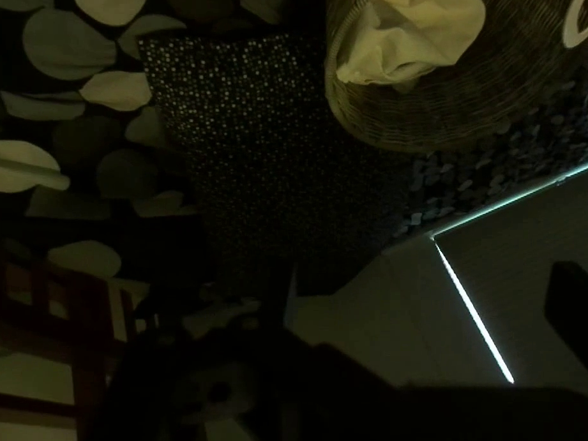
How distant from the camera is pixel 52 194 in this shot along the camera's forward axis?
29.56 inches

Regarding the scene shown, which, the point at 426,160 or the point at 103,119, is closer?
the point at 103,119

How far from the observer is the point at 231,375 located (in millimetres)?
114

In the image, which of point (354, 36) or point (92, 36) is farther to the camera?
point (92, 36)

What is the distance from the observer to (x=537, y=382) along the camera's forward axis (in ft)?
3.581

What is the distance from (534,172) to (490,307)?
367 millimetres

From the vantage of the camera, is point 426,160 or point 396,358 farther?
point 396,358

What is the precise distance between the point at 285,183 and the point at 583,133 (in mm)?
801

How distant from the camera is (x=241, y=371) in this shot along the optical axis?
11.2cm

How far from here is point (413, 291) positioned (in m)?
1.251

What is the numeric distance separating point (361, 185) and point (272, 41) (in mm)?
285

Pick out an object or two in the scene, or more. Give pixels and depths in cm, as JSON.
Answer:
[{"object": "woven basket", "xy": [360, 115], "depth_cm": 53.4}, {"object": "dark speckled pillow", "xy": [278, 133], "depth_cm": 67.3}, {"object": "crumpled pale cloth", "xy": [411, 35], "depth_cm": 44.8}]

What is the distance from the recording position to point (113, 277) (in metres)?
0.911

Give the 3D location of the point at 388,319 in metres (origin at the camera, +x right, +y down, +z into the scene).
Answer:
(0.256, 0.268, 1.245)

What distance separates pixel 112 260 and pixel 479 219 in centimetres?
93.7

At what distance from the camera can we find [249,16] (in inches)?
24.08

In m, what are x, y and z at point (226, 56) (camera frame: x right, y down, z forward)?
(-0.083, -0.205, 0.597)

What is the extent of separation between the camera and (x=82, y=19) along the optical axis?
22.27 inches
